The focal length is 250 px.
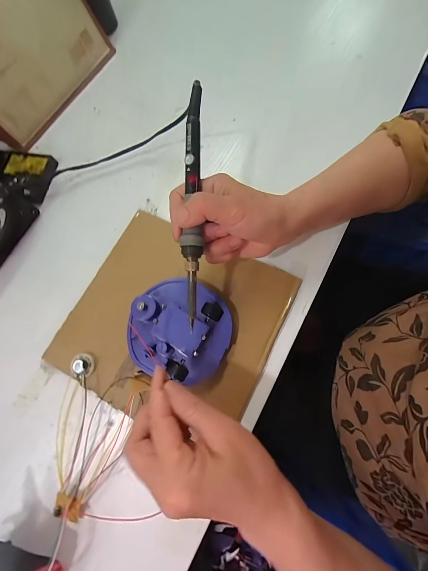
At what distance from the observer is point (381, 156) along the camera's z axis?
24.9 centimetres

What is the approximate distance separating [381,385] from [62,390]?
368mm

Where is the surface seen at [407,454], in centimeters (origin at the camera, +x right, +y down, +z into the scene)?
(20.5, 17.9, 26.2)

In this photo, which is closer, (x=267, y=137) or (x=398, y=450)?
(x=398, y=450)

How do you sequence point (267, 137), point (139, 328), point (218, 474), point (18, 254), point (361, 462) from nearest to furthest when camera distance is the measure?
point (218, 474) < point (139, 328) < point (361, 462) < point (18, 254) < point (267, 137)

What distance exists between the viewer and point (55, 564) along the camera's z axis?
0.227 m

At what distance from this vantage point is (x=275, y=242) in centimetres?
24.1

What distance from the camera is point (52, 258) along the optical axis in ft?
1.101

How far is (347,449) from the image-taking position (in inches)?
12.38

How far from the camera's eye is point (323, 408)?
0.441m

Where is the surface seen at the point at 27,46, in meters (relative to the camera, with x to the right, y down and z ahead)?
(-0.256, -0.327, 0.339)

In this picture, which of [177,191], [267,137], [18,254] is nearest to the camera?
[177,191]

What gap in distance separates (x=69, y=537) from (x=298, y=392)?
1.228ft

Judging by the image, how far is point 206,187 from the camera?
0.224 m

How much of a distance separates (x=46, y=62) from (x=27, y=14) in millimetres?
48

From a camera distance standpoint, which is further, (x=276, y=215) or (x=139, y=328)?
(x=139, y=328)

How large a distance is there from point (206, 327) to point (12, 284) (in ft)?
0.897

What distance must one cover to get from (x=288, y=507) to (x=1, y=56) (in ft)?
1.917

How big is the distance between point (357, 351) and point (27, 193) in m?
0.504

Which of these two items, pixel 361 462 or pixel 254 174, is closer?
pixel 361 462

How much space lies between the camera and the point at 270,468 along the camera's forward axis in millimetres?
179

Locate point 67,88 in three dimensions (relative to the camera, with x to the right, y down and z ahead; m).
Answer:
(-0.232, -0.313, 0.392)

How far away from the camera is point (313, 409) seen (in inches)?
17.44
